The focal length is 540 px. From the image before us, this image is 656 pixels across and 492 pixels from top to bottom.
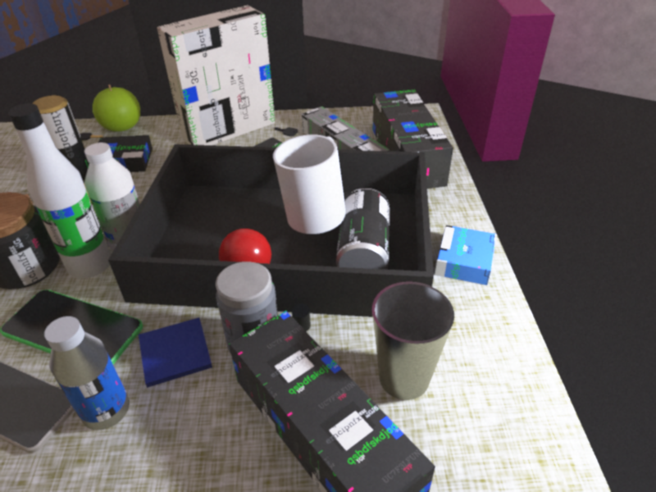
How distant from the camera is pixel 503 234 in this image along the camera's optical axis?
6.059ft

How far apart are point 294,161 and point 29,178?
0.32m

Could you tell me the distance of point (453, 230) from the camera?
73.6 cm

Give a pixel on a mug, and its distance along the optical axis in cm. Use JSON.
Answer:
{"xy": [312, 184], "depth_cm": 65.0}

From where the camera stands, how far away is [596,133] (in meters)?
2.33

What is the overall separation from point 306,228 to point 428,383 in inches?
9.85

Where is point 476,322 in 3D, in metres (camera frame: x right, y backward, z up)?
(0.180, -0.651, -0.093)

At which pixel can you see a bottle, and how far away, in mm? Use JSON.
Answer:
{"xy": [110, 192], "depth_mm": 691}

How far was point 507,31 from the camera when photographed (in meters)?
1.84

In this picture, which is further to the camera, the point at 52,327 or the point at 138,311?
the point at 138,311

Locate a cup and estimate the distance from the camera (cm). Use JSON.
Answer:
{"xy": [411, 322], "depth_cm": 57.8}

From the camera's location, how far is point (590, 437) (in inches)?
50.89

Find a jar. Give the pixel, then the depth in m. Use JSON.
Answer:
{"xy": [244, 298], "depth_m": 0.543}

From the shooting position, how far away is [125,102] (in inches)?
37.89

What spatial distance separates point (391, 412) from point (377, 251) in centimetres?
19.3

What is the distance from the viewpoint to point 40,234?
69.1 cm

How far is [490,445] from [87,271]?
538mm

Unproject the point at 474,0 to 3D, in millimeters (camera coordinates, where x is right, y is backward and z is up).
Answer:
(590, -2173, 990)

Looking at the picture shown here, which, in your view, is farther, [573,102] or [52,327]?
[573,102]

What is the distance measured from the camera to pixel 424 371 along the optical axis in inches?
21.03

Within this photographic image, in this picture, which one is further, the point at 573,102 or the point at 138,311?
the point at 573,102
